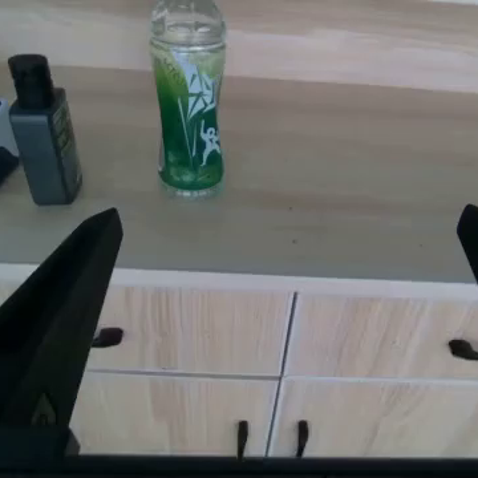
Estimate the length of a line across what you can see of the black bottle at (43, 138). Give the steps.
Actual size ~ 13.5 cm
Endpoints: (26, 55), (58, 204)
Apparent size = sqrt((58 - 26)**2 + (204 - 55)**2) = 152 px
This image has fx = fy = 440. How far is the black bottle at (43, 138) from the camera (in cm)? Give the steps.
Depth = focal length * actual size / apparent size = 440 * 13.5 / 152 = 39.1 cm
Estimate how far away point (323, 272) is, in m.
0.41
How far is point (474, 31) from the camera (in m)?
0.70
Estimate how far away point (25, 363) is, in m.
0.07
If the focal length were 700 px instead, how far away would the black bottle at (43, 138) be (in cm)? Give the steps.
Depth = focal length * actual size / apparent size = 700 * 13.5 / 152 = 62.2 cm
